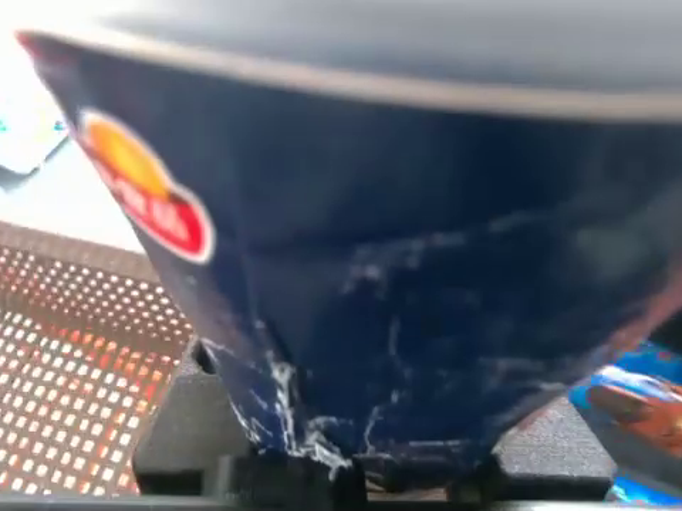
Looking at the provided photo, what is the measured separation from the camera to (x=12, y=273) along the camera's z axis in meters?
0.323

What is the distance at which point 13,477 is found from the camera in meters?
0.284

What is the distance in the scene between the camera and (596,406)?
1.884 feet

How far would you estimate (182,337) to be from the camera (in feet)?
1.029

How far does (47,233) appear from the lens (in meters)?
0.296

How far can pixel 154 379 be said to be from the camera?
31.7cm

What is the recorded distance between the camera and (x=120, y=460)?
0.287 m

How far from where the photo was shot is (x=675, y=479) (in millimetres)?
544
